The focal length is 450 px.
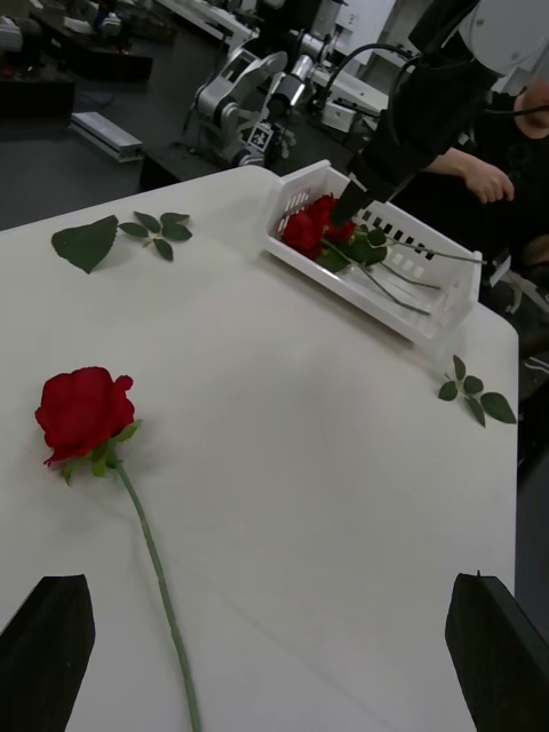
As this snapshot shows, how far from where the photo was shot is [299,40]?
1.933 metres

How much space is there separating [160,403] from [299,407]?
16.7cm

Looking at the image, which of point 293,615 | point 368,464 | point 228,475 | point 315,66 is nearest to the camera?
point 293,615

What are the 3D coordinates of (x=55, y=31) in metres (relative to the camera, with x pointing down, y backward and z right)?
(-2.228, -2.945, -1.438)

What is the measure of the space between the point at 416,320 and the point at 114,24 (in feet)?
12.037

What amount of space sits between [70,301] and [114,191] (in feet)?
6.615

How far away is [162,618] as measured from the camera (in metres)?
0.327

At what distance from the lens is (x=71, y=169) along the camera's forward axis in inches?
88.69

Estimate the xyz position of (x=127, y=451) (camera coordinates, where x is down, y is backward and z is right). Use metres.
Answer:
(0.078, -0.410, -0.132)

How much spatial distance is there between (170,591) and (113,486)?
0.327ft

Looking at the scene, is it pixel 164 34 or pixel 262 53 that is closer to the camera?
pixel 262 53

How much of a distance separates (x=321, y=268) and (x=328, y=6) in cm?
177.3

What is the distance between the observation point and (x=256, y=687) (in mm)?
319

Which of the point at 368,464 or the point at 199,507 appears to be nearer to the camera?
the point at 199,507

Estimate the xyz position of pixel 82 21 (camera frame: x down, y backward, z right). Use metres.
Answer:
(-2.434, -3.121, -1.331)

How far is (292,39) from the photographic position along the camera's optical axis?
1952 millimetres

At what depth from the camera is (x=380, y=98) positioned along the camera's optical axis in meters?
2.929

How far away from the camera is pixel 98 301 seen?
1.756 feet

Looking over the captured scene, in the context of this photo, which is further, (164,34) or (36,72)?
(164,34)

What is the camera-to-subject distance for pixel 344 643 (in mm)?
365

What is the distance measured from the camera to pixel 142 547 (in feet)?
1.171

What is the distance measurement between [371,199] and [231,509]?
15.22 inches

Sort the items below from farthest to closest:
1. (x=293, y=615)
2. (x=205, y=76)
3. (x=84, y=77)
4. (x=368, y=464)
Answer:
(x=205, y=76), (x=84, y=77), (x=368, y=464), (x=293, y=615)
